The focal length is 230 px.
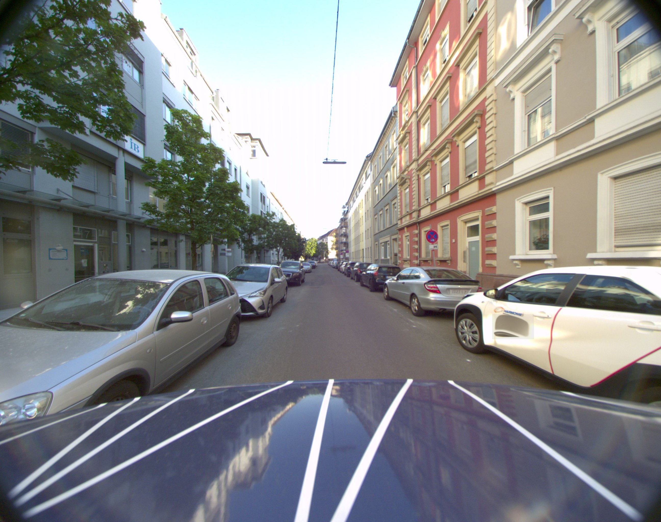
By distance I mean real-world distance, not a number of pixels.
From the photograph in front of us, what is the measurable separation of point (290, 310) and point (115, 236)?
11833mm

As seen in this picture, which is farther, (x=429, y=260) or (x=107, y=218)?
(x=429, y=260)

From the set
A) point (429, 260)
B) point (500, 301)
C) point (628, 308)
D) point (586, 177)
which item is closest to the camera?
point (628, 308)

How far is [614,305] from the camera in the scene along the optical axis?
6.80 feet

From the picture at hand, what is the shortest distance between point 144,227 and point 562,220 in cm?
1654

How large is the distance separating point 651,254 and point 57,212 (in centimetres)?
1733

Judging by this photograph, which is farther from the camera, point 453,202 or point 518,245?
point 453,202

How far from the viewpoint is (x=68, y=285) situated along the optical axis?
899 centimetres

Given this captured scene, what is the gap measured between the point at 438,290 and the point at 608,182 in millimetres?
4729

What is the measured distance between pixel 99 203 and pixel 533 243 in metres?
17.7

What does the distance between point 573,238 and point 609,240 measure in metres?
0.78

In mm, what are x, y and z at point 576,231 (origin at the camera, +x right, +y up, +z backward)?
(6565, 867, -6235)

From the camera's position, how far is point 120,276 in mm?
10501

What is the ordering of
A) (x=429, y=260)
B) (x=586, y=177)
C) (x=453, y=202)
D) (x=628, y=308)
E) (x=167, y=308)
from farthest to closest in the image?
(x=429, y=260)
(x=453, y=202)
(x=586, y=177)
(x=167, y=308)
(x=628, y=308)

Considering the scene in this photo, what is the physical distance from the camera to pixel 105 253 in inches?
503

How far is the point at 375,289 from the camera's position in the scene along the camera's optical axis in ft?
37.2

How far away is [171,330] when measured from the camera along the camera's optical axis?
253cm

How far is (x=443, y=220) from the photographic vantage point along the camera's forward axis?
43.0ft

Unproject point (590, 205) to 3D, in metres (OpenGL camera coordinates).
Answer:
(6.58, 1.47, -5.90)

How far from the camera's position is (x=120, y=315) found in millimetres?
2571

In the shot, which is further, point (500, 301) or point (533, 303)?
point (500, 301)

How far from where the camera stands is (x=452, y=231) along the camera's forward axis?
12221 millimetres

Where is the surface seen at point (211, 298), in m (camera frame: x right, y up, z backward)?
(-1.97, -0.58, -3.80)
